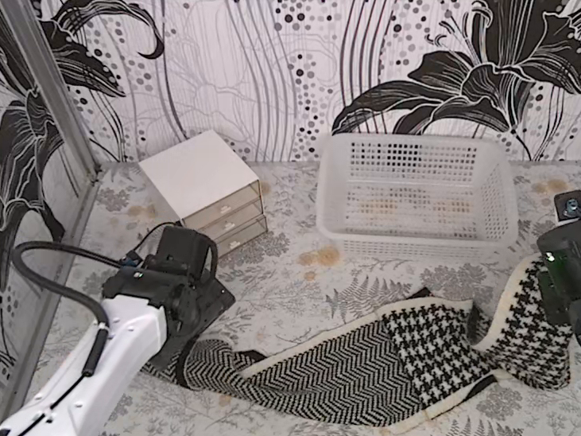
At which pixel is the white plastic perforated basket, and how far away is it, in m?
(383, 196), 1.172 m
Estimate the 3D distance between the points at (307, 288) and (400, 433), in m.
0.301
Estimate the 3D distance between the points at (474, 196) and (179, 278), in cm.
71.5
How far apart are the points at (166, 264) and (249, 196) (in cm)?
38.3
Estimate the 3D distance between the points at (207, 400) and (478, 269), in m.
0.525
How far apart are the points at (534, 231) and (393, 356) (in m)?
0.390
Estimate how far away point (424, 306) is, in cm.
98.7
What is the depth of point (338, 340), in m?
0.972
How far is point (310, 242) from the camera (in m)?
1.115
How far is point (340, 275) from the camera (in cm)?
106.6
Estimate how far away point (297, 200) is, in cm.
117.8
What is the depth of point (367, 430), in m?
0.881
